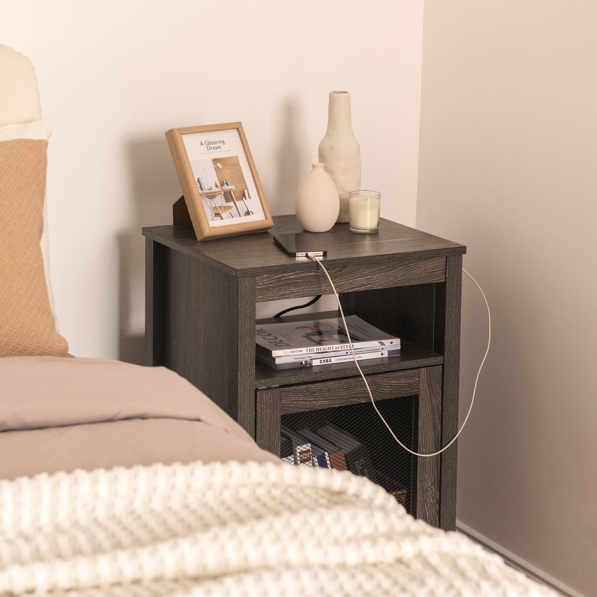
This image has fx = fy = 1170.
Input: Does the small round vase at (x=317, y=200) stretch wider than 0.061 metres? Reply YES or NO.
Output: YES
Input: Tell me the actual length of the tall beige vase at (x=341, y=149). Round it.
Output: Estimated 0.3 metres.
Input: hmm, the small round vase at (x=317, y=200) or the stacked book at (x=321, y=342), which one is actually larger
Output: The stacked book, by longest dimension.
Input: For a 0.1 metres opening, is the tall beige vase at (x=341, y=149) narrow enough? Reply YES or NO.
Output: YES
